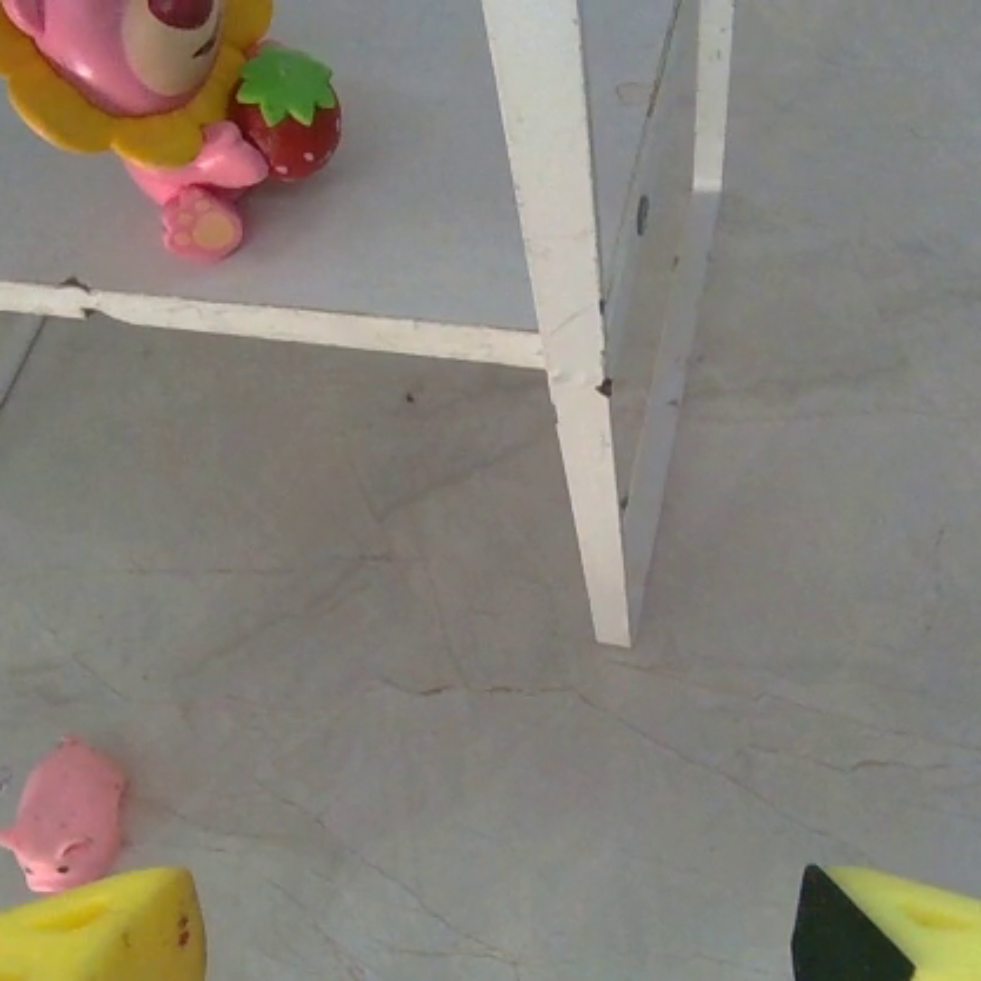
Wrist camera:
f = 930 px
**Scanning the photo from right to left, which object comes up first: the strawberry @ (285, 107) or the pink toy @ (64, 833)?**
The strawberry.

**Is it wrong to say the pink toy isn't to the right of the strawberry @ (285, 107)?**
No.

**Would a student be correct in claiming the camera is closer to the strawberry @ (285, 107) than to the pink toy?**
Yes.

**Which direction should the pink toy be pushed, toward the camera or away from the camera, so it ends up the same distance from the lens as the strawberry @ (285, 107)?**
Toward the camera.

